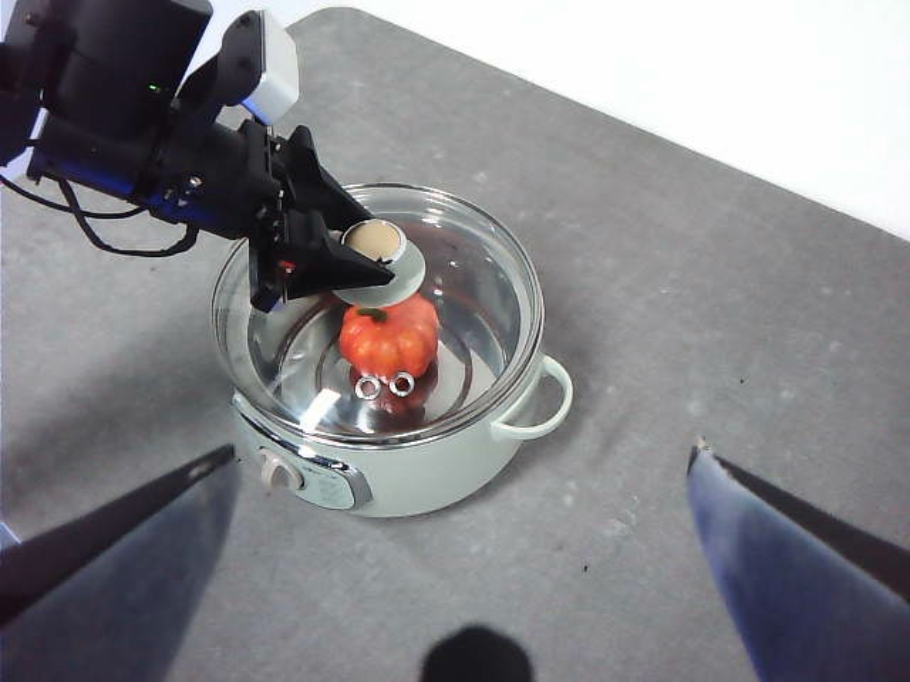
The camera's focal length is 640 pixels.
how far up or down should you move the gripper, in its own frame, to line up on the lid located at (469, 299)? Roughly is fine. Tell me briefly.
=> It's 10 centimeters down.
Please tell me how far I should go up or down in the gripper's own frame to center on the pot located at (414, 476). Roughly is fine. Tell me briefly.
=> It's 18 centimeters down in the gripper's frame.
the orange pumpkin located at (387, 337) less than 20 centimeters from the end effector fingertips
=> no
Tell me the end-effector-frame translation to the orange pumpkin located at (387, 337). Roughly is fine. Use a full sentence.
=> Move 6 centimeters to the left, 10 centimeters down and 34 centimeters forward.
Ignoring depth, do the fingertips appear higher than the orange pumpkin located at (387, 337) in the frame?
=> No.
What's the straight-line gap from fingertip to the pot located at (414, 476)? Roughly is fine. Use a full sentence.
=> The pot located at (414, 476) lies roughly 32 centimeters from the fingertips.
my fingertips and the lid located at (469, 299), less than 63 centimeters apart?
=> yes
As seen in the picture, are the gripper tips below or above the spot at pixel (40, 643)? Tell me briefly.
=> In the picture, the gripper tips are above the spot at pixel (40, 643).
